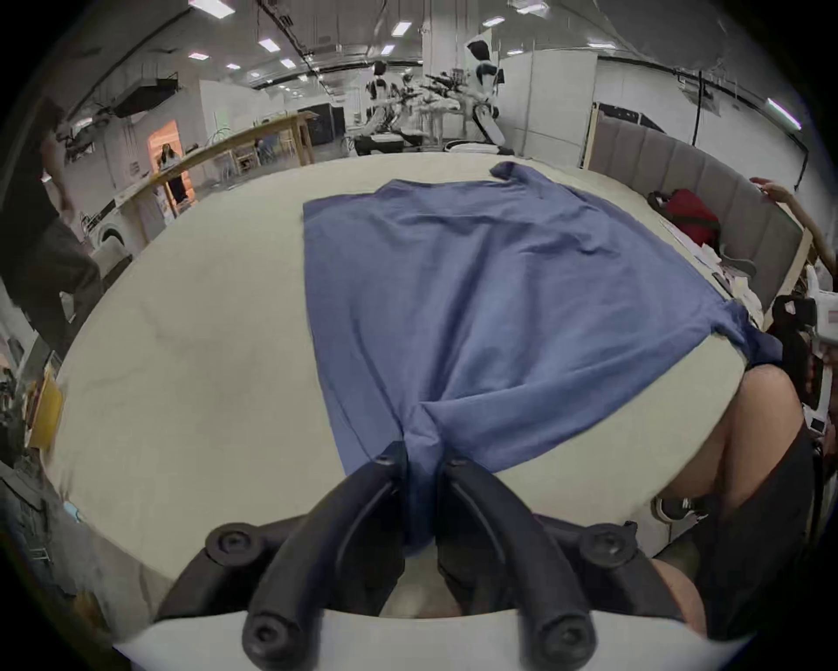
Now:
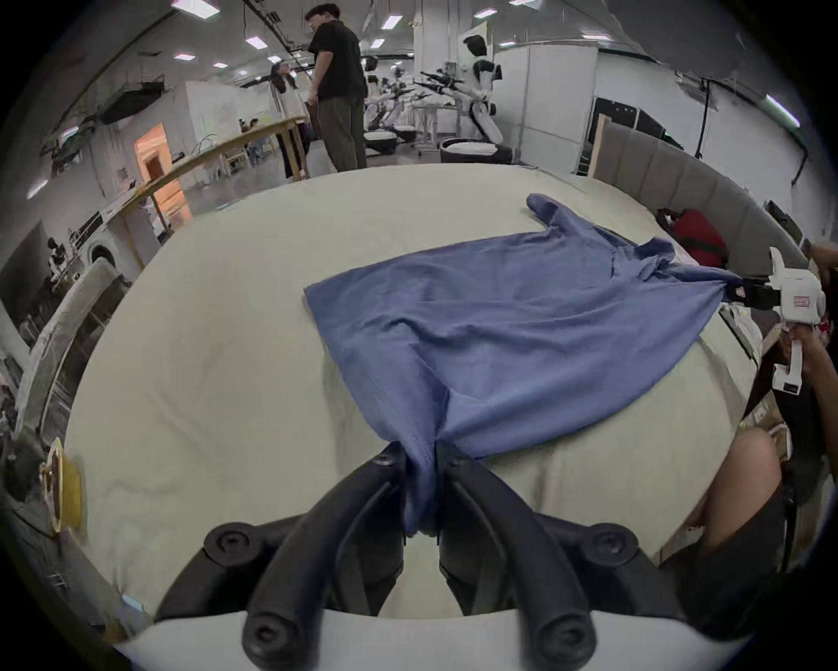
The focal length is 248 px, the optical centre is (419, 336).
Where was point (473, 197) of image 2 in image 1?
[459, 171]
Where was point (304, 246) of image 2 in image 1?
[299, 202]
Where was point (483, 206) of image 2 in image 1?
[467, 175]
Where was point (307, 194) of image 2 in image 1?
[307, 175]
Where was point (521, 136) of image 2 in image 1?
[524, 140]
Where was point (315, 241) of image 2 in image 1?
[309, 198]
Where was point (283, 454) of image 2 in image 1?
[240, 326]
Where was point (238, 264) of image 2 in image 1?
[240, 219]
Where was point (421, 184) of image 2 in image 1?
[413, 163]
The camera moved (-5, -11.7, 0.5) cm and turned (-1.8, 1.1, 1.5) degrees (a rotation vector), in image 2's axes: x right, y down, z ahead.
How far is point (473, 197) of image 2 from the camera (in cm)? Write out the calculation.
In image 1: (459, 171)
Lens distortion: too large to triangulate
Estimated depth ≈ 54.3 cm
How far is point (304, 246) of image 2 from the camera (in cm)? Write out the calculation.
In image 1: (299, 202)
Lens distortion: too large to triangulate
Estimated depth ≈ 40.8 cm
